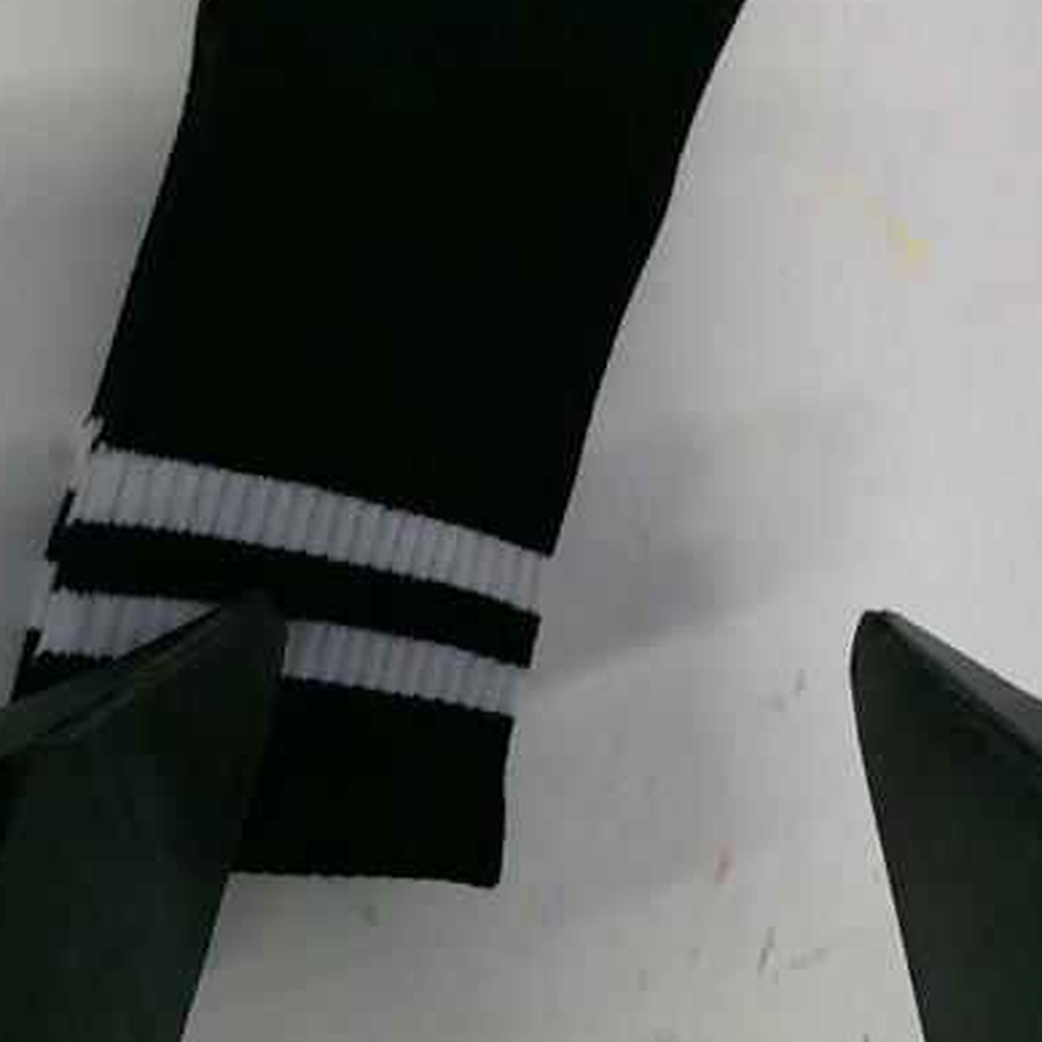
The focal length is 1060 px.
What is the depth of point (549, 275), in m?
0.17
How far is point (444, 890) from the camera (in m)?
0.18
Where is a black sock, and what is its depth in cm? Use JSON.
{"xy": [455, 46], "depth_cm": 15.1}
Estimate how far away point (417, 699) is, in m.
0.17
